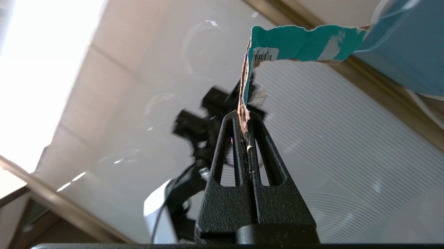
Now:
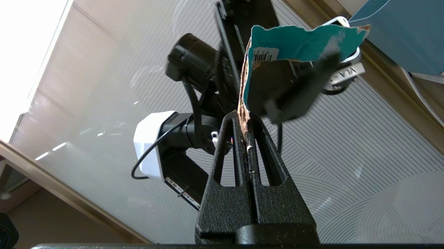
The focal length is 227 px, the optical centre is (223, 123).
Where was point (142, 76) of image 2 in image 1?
[156, 105]
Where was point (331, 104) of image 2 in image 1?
[341, 118]
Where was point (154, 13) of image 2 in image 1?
[166, 47]
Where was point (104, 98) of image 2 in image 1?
[121, 128]
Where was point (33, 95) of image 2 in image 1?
[56, 129]
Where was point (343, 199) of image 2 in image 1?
[365, 215]
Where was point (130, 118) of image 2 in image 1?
[146, 145]
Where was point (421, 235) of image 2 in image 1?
out of view
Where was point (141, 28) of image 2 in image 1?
[154, 61]
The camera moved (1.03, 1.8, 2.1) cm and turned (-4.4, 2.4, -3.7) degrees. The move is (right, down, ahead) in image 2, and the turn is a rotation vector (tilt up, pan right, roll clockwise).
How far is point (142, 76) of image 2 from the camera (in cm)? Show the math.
In image 1: (156, 105)
Lens distortion: small
Without the rotation = (156, 105) rotated by (4.4, -2.4, 3.7) degrees = (147, 82)
Parallax in y = 82 - 76 = 6 px, too small to triangulate
Depth by eye: about 76.8 cm
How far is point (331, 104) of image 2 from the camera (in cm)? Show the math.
In image 1: (341, 118)
Lens distortion: small
Without the rotation = (341, 118) rotated by (4.4, -2.4, 3.7) degrees = (330, 108)
Parallax in y = 108 - 104 = 4 px, too small to triangulate
Depth by eye: about 66.7 cm
